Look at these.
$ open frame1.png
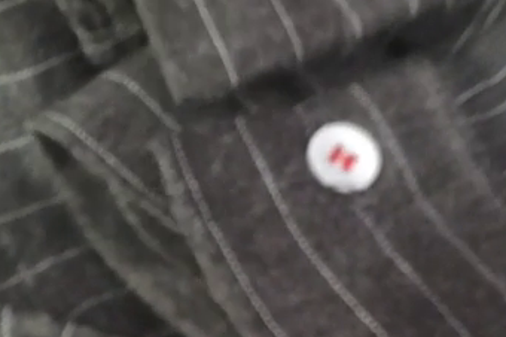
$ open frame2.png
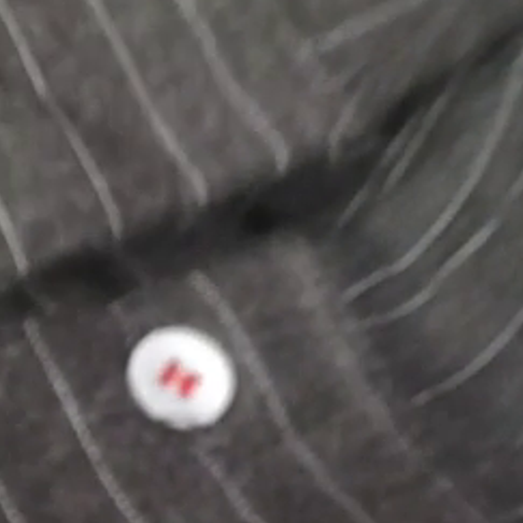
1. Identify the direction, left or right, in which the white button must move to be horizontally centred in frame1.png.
Left.
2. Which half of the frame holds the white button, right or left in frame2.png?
Left.
